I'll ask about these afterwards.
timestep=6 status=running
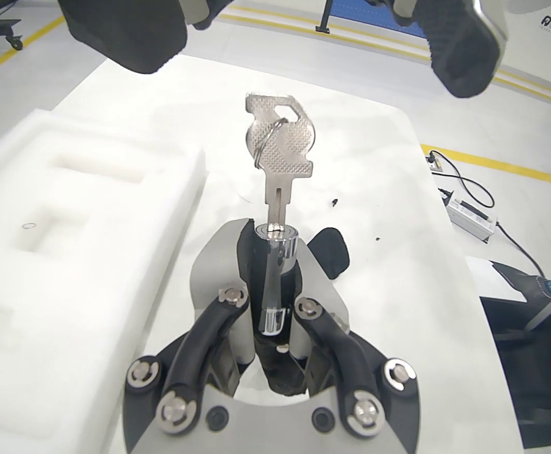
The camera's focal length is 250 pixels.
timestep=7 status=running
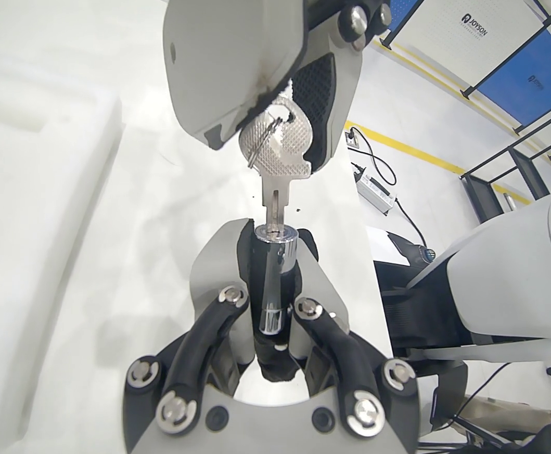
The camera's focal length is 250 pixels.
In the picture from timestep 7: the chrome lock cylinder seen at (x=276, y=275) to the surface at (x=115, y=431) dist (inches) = 7.3
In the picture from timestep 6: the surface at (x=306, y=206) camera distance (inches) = 12.9
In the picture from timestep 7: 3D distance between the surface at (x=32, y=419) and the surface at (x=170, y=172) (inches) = 9.7
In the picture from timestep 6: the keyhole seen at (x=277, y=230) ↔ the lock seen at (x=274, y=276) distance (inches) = 0.8
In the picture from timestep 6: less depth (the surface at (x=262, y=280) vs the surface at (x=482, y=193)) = surface at (x=262, y=280)
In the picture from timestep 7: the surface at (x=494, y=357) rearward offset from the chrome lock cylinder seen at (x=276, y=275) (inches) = 11.7
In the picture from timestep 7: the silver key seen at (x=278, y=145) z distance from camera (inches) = 3.8
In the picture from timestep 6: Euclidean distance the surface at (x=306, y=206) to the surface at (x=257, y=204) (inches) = 2.6
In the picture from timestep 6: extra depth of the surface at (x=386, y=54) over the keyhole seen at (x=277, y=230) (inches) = 92.2
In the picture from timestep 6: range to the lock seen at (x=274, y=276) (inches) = 4.2
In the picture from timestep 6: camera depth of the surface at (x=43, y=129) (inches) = 10.8
